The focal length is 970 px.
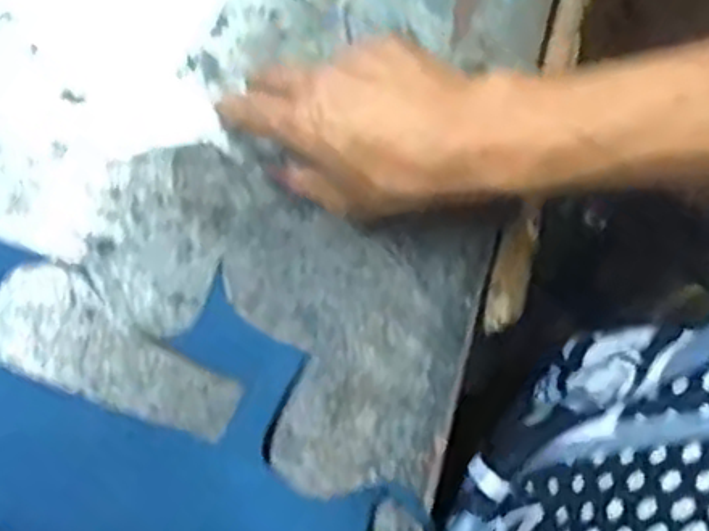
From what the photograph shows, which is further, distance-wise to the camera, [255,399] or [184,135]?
[184,135]

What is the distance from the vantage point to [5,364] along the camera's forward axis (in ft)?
1.576

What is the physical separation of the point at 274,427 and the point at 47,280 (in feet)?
0.466

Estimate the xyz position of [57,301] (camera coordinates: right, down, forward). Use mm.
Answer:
(-155, 19, 494)

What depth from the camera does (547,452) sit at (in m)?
0.415

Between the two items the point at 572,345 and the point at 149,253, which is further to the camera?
the point at 572,345

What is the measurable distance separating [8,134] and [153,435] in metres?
0.193

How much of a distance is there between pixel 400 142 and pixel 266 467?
170mm

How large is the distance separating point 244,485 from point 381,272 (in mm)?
130

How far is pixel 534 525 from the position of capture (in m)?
0.375

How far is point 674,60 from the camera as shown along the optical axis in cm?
41.1

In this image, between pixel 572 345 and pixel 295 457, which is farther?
pixel 572 345

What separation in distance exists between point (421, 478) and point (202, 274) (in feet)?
0.505

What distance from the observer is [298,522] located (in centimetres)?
46.3

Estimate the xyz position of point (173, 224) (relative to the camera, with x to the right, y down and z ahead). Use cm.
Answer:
(-9.8, -2.2, 51.8)

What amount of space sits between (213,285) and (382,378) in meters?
0.101

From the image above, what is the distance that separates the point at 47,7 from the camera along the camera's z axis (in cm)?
56.2

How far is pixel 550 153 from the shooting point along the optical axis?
1.397 ft

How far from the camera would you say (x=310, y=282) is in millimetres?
509

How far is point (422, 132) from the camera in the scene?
1.460 feet

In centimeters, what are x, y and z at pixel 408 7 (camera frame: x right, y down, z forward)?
(3.1, -15.2, 57.2)

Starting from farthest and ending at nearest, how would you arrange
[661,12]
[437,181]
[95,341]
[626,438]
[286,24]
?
1. [661,12]
2. [286,24]
3. [95,341]
4. [437,181]
5. [626,438]

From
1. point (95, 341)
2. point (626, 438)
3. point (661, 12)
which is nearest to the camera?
point (626, 438)
